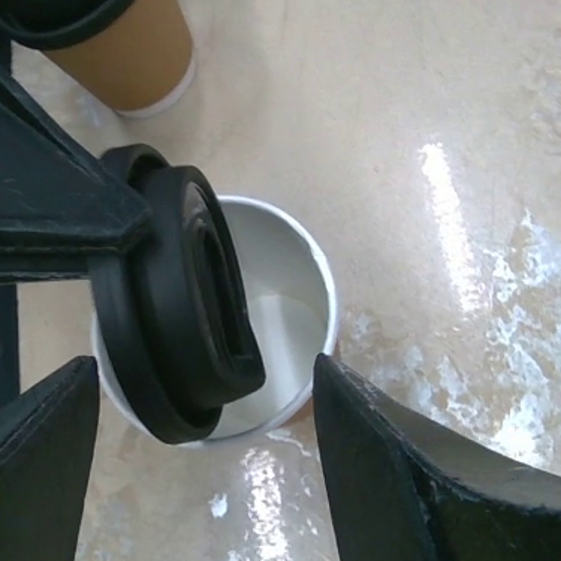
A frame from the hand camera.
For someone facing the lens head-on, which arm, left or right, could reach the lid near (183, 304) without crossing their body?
right
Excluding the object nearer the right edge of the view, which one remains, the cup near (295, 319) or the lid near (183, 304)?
the lid
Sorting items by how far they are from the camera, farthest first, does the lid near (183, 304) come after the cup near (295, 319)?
yes
